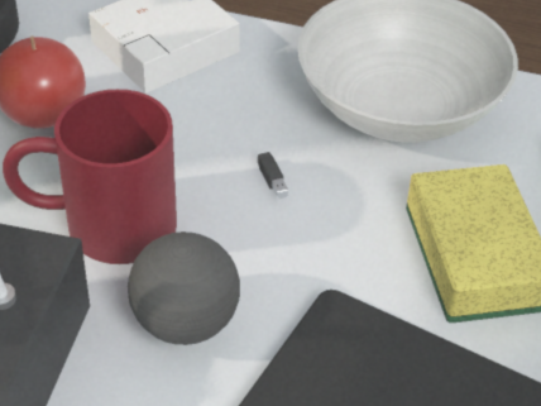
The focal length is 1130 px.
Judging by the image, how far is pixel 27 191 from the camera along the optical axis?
2.369ft

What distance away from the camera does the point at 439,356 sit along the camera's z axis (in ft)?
2.185

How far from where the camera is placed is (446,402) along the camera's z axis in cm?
64.3

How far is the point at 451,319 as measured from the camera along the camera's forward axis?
69.5 cm

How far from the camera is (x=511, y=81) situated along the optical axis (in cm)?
78.7

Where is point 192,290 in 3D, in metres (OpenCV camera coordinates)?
(-0.044, 0.049, 0.636)

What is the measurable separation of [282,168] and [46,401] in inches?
9.58

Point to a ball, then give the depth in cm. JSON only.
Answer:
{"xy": [183, 289], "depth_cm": 63.5}

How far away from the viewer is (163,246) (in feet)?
2.133

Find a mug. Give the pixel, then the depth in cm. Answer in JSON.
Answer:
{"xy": [105, 191], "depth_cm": 67.8}

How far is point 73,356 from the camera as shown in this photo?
0.673 metres

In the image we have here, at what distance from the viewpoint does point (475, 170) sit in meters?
0.747

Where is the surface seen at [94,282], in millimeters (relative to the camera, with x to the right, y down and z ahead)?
(-111, 50, 713)
